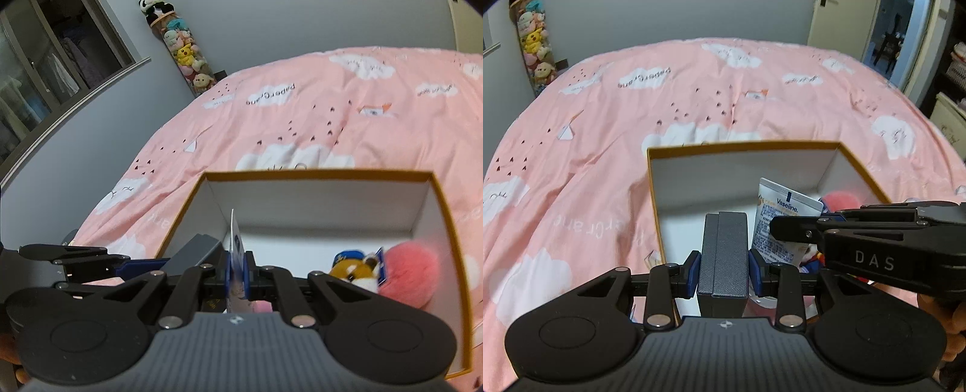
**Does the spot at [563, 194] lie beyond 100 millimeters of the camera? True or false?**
True

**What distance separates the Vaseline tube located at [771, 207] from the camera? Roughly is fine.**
174 millimeters

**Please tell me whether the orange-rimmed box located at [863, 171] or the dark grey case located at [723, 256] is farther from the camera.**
The orange-rimmed box

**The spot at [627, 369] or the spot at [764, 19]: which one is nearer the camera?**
The spot at [627, 369]

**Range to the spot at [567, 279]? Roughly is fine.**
207 millimeters

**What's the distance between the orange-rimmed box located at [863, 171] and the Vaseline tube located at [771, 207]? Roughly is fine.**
211 millimeters

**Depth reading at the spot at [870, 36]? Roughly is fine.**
1641 millimeters

